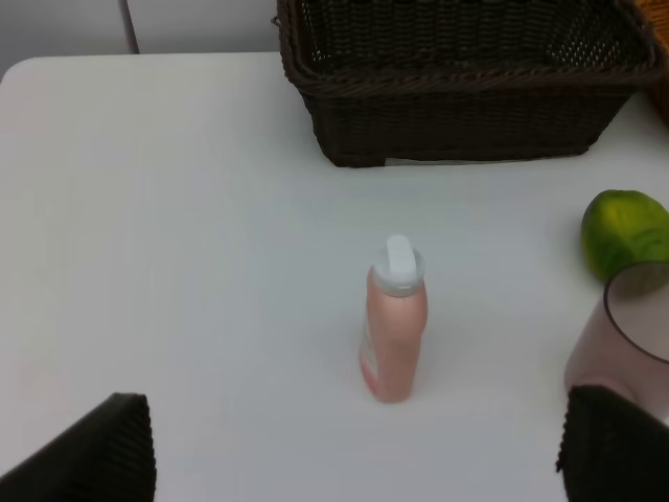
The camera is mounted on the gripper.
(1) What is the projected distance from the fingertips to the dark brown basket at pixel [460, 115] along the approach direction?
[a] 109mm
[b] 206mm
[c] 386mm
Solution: [c] 386mm
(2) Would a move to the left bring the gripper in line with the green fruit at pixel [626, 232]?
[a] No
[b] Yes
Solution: [a] No
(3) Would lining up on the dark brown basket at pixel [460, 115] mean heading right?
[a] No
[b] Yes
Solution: [b] Yes
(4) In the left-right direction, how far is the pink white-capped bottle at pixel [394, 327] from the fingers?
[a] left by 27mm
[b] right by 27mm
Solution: [b] right by 27mm
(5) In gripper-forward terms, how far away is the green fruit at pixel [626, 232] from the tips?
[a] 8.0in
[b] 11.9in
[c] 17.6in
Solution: [b] 11.9in
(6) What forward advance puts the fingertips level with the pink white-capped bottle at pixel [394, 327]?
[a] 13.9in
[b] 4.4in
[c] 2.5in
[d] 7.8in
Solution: [d] 7.8in
